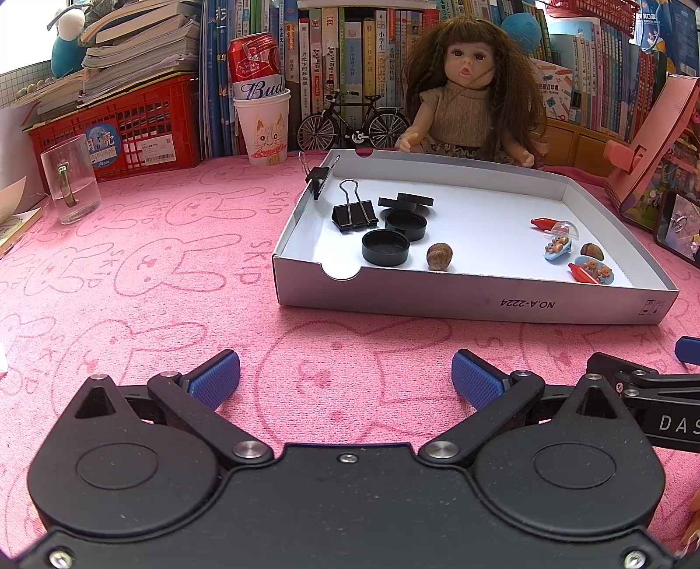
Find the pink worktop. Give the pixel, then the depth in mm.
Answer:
[145, 272], 222 mm

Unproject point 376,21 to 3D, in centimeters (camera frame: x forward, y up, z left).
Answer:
(38.2, 38.5, -4.4)

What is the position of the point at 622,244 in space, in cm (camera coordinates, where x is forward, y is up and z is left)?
(23.2, 3.0, -26.6)

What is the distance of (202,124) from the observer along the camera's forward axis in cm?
43.2

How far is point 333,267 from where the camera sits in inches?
6.89

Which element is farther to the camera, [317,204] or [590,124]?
[590,124]

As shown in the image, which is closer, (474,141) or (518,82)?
(518,82)

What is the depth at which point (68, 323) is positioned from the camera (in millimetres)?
172

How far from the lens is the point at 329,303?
18.7 centimetres

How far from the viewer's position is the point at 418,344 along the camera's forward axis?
0.171 m

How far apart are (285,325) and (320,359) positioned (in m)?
0.032

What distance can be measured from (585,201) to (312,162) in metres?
0.355

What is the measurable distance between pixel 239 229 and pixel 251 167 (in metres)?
0.181

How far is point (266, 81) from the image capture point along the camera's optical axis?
0.346 meters

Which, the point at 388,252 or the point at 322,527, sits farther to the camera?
the point at 388,252

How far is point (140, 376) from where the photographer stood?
0.480 ft

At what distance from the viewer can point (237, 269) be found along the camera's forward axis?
225mm

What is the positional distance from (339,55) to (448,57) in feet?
0.568
